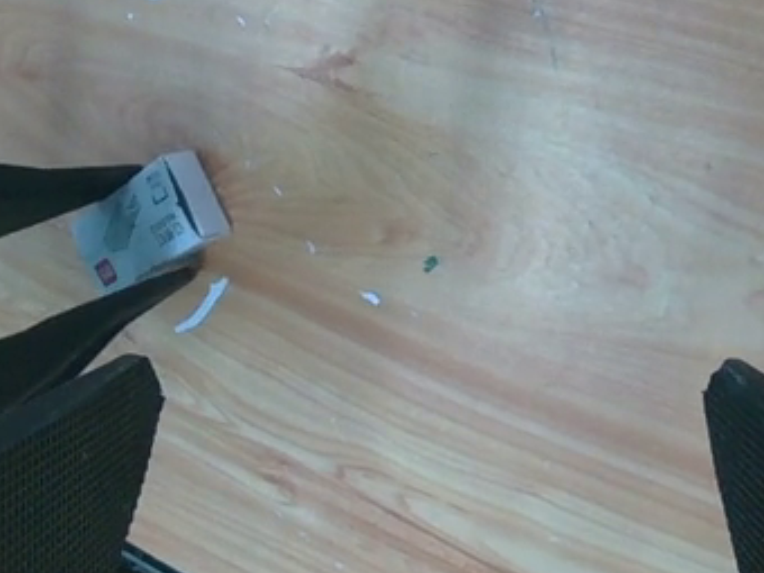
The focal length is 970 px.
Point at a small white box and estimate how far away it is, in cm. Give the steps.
Location: (142, 232)
Endpoints: (124, 186), (177, 266)
Size in pixels = sqrt((177 - 124)**2 + (266 - 186)**2) = 96 px
True size ~ 3.3 cm
Distance from the camera = focal length * true size / size in pixels = 970 * 3.3 / 96 = 33.3 cm
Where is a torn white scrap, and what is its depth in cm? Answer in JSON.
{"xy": [214, 290], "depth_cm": 33.3}
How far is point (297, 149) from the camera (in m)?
0.304
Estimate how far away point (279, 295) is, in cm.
32.0
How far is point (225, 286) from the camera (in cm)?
33.0
